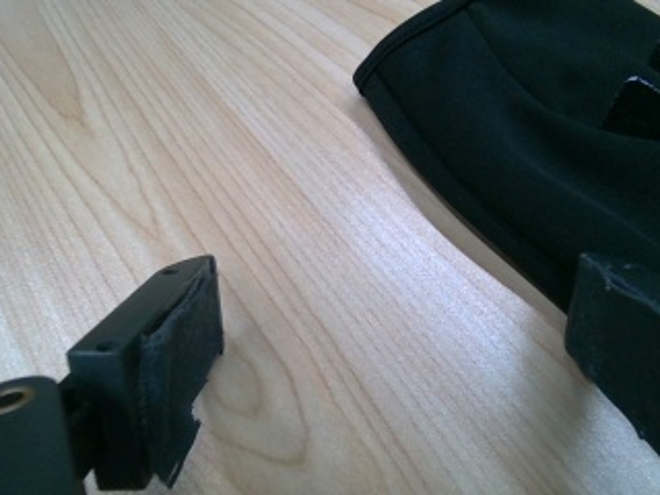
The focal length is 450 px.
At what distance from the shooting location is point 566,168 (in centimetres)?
10.8

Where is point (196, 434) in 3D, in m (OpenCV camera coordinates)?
(-0.027, 0.039, 0.094)

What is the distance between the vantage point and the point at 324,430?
0.306 ft

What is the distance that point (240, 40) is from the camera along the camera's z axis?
0.511ft

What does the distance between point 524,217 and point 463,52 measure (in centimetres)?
5.0

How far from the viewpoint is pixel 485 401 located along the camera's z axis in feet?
0.309

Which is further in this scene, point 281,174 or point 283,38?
point 283,38

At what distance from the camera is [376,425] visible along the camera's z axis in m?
0.093

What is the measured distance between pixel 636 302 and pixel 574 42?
9.2 cm

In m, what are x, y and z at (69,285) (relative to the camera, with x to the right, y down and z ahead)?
(-0.064, 0.009, 0.113)

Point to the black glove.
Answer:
(617, 133)

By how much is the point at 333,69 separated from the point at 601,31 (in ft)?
0.267

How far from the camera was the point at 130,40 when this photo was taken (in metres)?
0.158

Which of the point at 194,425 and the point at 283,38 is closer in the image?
the point at 194,425

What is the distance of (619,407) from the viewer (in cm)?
7.1

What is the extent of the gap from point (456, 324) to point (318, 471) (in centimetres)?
4.3

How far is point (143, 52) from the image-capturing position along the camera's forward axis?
154 mm
